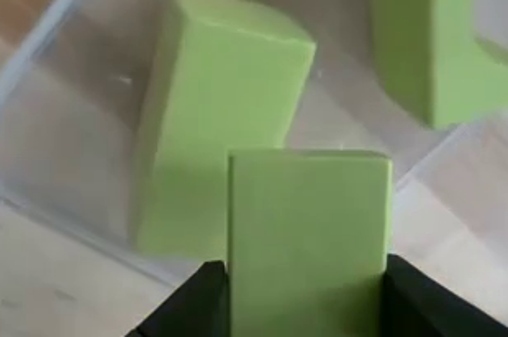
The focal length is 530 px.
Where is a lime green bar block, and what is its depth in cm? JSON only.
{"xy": [235, 49], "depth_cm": 11.3}
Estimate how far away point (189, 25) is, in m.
0.11
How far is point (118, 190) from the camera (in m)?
0.17
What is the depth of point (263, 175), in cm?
9.2
